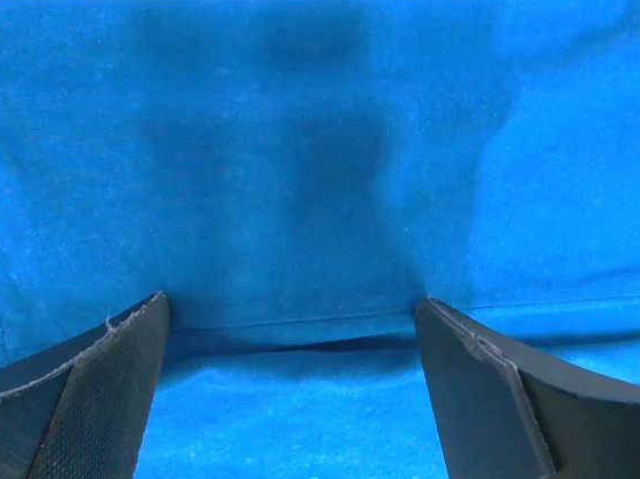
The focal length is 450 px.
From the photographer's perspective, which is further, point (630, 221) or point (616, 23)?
point (630, 221)

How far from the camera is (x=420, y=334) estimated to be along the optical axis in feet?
0.47

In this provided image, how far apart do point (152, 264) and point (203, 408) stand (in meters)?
0.06

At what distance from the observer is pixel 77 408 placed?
84 mm

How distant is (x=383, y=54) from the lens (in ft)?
0.41

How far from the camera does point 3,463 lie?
62mm

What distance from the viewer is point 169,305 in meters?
0.15

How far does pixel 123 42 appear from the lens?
11.7 cm

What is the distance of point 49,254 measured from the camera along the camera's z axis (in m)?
0.14

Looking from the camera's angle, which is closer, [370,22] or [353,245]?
[370,22]

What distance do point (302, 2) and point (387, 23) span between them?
0.92 inches

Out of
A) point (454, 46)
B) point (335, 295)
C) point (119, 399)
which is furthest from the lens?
point (335, 295)

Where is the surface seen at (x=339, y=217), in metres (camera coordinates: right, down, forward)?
(0.006, -0.007, 0.140)

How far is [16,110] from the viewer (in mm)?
120

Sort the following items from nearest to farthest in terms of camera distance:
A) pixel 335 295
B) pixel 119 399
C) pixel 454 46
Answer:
pixel 119 399, pixel 454 46, pixel 335 295

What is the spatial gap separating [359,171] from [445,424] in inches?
2.97

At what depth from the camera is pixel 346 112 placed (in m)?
0.13

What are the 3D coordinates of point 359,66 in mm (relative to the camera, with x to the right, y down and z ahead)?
(11, -48, 126)

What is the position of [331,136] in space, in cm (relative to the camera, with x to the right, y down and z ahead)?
(0.3, -3.0, 13.2)

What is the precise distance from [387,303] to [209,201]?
0.07m

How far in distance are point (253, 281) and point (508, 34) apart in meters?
0.10

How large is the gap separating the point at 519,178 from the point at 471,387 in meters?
0.07

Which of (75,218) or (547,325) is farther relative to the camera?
(547,325)
